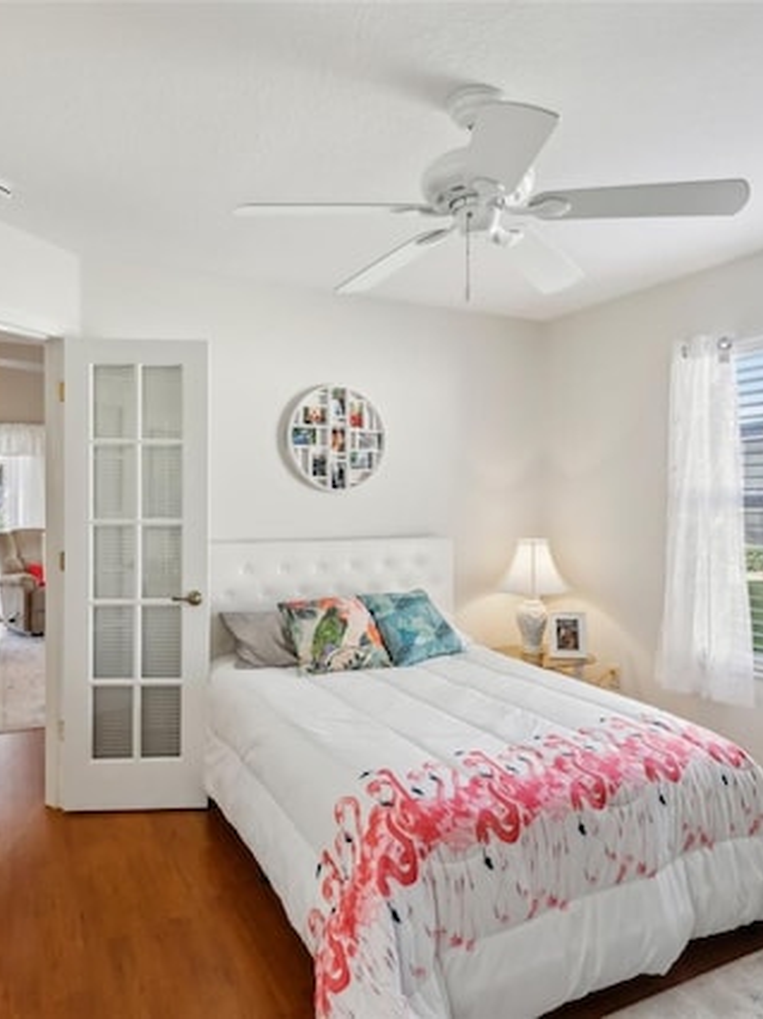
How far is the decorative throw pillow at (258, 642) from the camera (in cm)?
331.4
